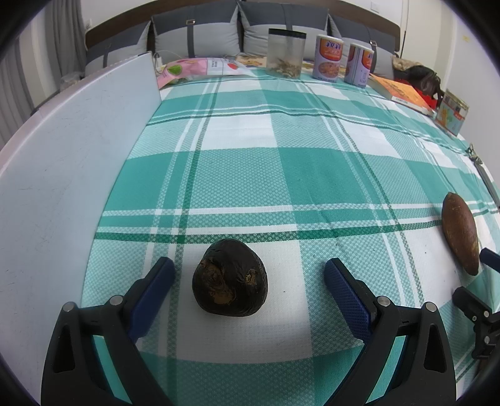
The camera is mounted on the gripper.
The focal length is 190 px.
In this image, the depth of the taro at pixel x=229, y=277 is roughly 3.4 in.
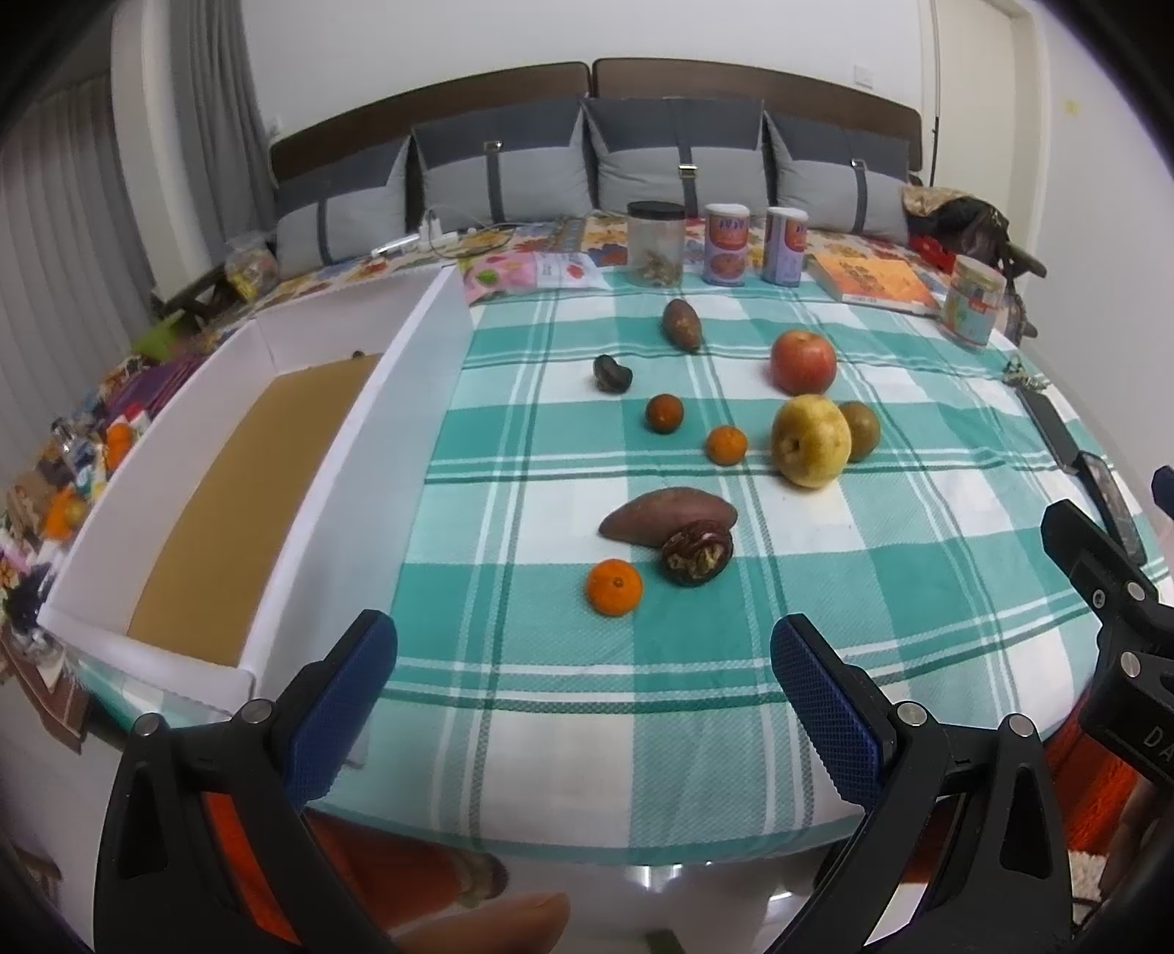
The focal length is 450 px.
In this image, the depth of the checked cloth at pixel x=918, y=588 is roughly 9.7 in.
